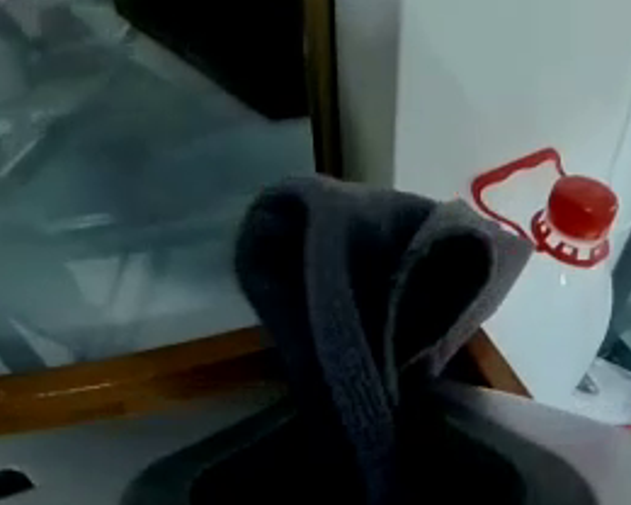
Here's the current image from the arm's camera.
Depth of the point at (x=183, y=389) from the viewer?
The picture puts the point at (x=183, y=389) at a depth of 135 millimeters.

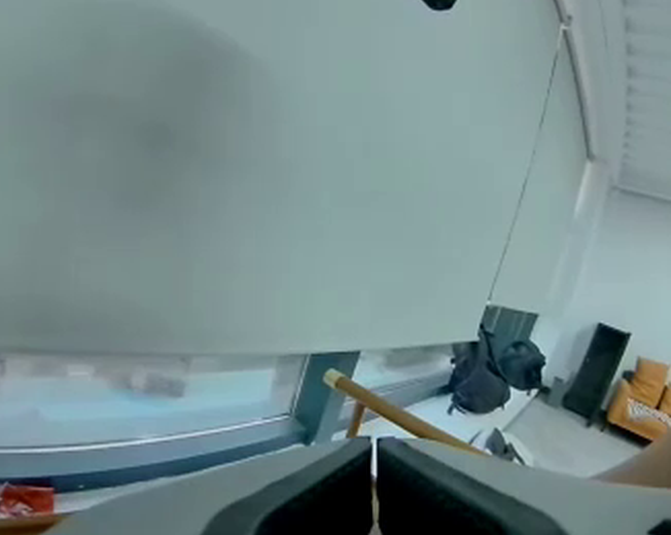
Depth of the point at (x=492, y=350) from the viewer?
The picture puts the point at (x=492, y=350) at a depth of 1527 millimeters.

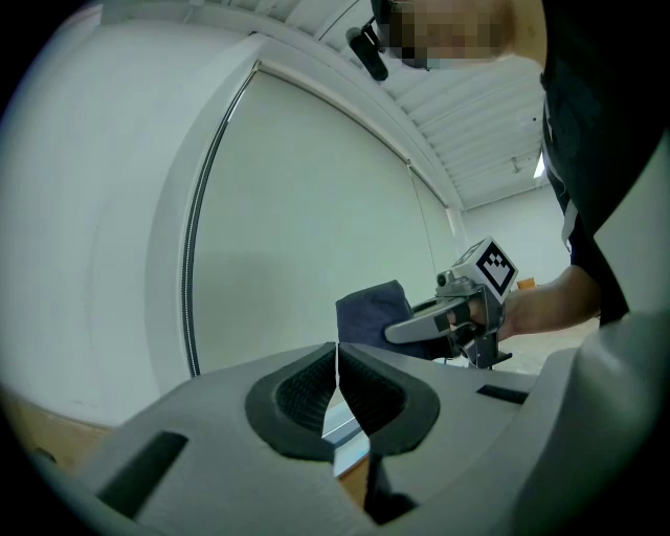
Depth of the point at (x=351, y=286) from the viewer?
The picture puts the point at (x=351, y=286) at a depth of 674 millimeters.

